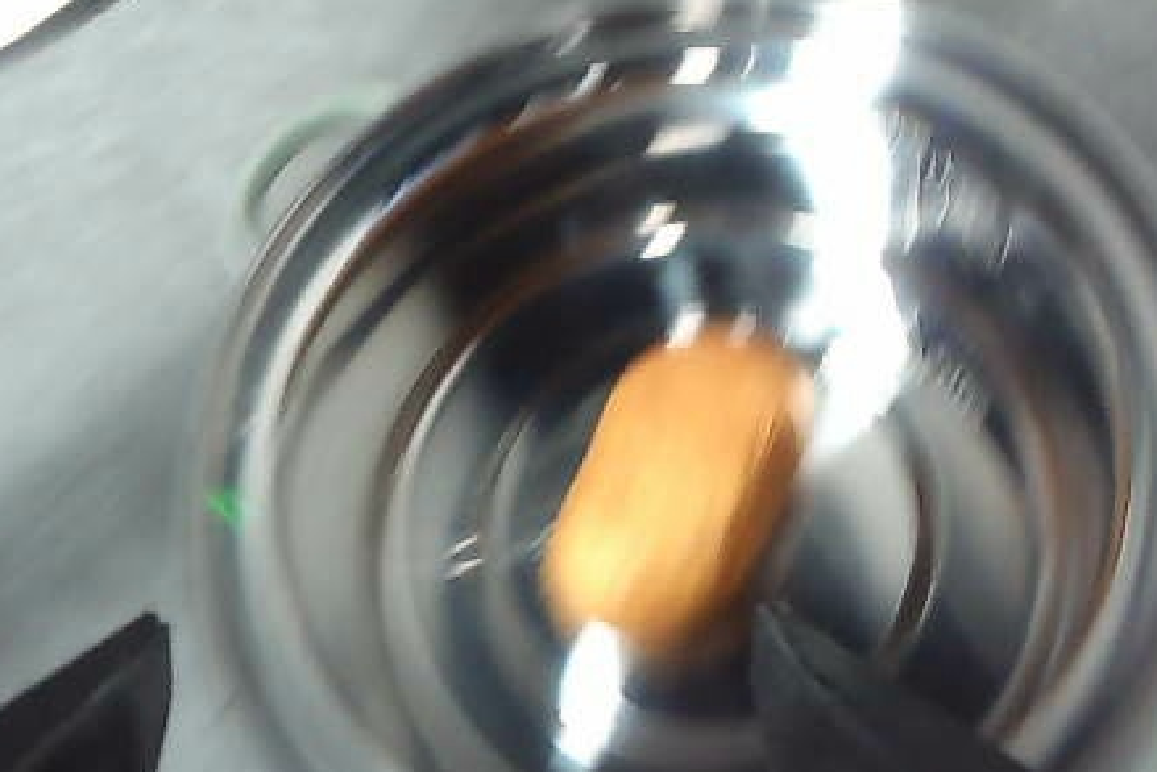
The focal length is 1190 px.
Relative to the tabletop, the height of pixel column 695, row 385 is 104 mm.
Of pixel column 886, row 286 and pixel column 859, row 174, pixel column 886, row 286 is lower.
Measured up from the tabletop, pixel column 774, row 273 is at 59 mm.
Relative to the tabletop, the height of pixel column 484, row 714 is 52 mm.
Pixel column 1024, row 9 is 0 mm above the tabletop.
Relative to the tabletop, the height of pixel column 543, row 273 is 64 mm.
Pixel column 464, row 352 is 55 mm above the tabletop.
